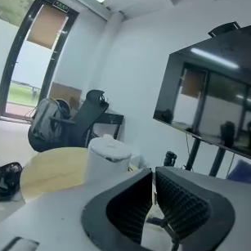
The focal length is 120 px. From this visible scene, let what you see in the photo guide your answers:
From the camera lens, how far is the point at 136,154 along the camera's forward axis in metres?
1.428

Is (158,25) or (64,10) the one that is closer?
(158,25)

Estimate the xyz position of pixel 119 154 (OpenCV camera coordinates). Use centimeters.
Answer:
(-1.9, 8.1, 35.4)

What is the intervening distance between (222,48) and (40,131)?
156.9cm

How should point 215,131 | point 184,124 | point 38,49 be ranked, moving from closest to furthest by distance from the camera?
point 215,131, point 184,124, point 38,49

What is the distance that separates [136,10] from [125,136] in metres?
2.367

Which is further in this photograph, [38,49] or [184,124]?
[38,49]

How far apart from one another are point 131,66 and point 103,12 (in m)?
1.640

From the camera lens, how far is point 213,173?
0.642 m

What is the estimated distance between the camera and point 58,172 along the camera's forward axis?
0.533 metres

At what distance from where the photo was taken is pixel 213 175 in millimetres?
642

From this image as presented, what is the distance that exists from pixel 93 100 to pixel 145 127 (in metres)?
0.696

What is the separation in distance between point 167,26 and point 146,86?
93.2 cm

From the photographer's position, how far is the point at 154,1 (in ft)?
4.560

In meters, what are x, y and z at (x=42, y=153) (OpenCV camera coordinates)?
(-0.432, 0.155, 0.617)

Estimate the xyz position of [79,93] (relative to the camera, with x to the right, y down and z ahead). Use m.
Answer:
(-0.952, -0.625, 2.460)

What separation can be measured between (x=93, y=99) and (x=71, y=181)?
3.519 feet

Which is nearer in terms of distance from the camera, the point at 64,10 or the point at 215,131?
the point at 215,131

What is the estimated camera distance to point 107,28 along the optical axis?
7.003 ft

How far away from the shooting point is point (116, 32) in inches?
85.55

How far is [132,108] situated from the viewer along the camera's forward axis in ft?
5.501

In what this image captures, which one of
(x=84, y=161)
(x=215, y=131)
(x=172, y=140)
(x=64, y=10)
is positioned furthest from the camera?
(x=64, y=10)

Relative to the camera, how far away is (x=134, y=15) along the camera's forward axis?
187.7 centimetres
